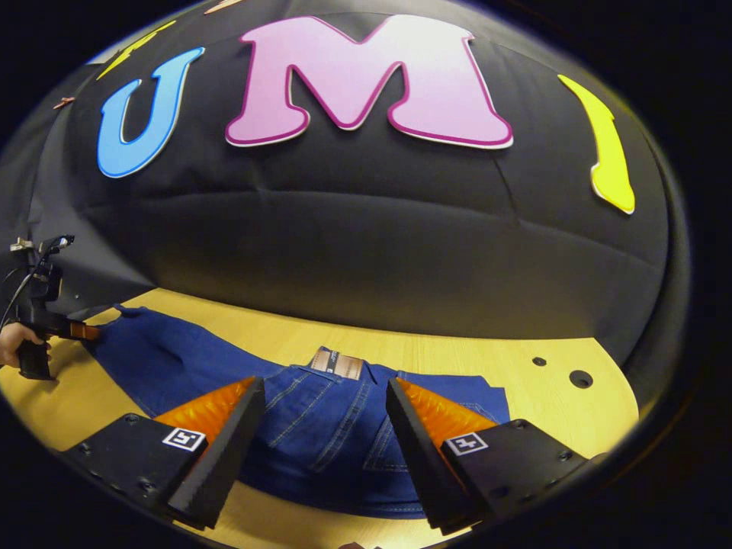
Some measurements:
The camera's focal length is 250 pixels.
> Say the depth of pixel (167, 191). [inches] A rough figure will do.
Pixel (167, 191) is at a depth of 12 inches.
> Which has more distance from the camera: pixel (402, 326) or pixel (207, 428)?
Of pixel (207, 428) and pixel (402, 326), the camera is farther from pixel (402, 326).
> Depth estimate for pixel (387, 273), please. [inches] A rough figure will do.
Pixel (387, 273) is at a depth of 14 inches.
> With pixel (418, 153) as zero, what's the depth of pixel (409, 371)? [inches] A rough figure will do.
From the camera, pixel (409, 371) is more distant than pixel (418, 153) by 3 inches.
